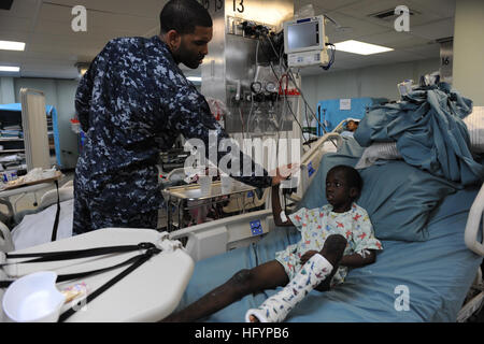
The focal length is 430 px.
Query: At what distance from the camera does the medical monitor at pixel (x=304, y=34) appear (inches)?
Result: 109.7 in
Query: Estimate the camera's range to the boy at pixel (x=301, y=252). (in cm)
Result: 198.6 cm
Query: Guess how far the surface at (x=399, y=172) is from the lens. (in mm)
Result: 2118 mm
